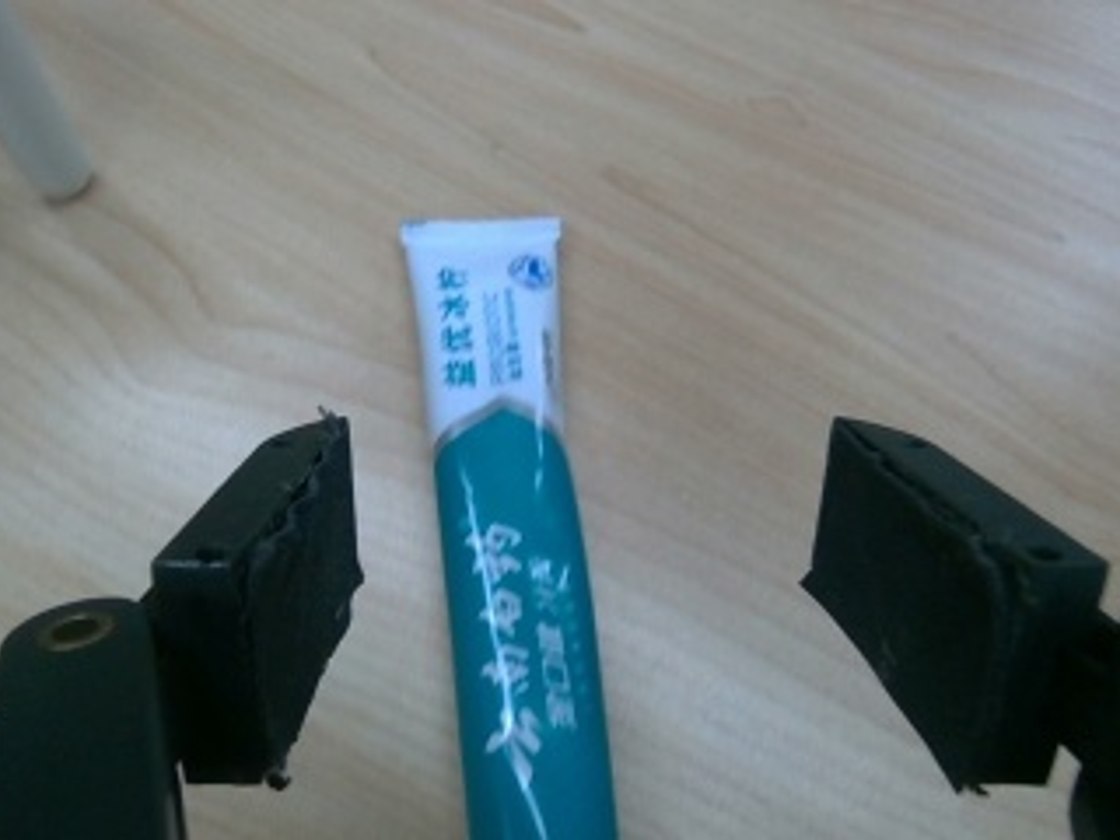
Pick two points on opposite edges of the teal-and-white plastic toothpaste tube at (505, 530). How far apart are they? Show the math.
Real size ≈ 3.1 cm
Endpoints: (442, 537), (578, 524)
Apparent size = √((578 − 442)² + (537 − 524)²) = 137 px
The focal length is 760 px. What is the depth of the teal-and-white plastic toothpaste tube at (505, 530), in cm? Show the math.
Distance = focal length × real size ÷ apparent size = 760 × 3.1 ÷ 137 = 17.2 cm
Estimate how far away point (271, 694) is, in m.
0.071
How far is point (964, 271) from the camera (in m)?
0.241
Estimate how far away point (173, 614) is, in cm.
6.6
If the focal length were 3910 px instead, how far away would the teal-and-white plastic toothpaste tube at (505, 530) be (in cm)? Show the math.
Distance = focal length × real size ÷ apparent size = 3910 × 3.1 ÷ 137 = 88.5 cm
